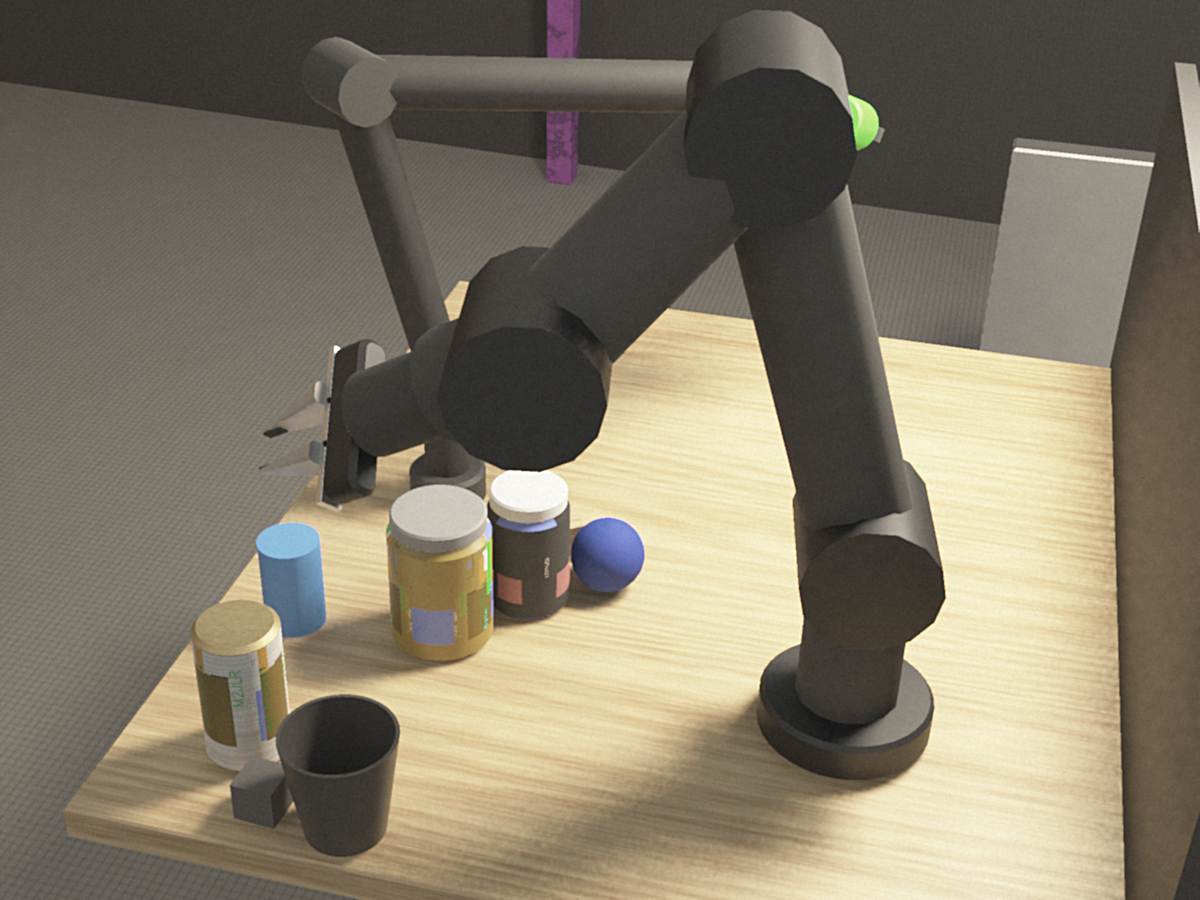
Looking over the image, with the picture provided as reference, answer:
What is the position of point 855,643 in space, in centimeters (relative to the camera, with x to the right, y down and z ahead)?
(18.9, 14.3, 119.9)

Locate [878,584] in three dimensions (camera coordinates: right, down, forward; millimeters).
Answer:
(200, 97, 1169)

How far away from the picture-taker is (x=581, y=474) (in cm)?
162.0

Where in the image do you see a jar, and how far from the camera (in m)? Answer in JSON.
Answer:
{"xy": [529, 543], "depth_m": 1.370}

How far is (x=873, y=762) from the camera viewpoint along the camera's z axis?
1.25 meters

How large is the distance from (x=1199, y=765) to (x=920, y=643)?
448 mm

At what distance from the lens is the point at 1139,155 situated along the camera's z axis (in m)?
2.62

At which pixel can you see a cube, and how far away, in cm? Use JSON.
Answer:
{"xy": [260, 793], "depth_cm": 118.6}

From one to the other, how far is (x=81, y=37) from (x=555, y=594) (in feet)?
12.45

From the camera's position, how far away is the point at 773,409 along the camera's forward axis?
5.699ft

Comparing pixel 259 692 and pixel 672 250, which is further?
pixel 259 692

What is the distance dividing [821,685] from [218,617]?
462mm

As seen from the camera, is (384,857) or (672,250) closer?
(672,250)

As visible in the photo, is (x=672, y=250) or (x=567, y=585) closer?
(x=672, y=250)

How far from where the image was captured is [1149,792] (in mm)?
1127

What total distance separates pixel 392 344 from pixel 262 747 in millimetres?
2310

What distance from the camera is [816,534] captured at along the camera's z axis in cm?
118.1

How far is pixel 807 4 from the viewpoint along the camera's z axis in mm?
3971

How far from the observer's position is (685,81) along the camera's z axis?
4.493 feet
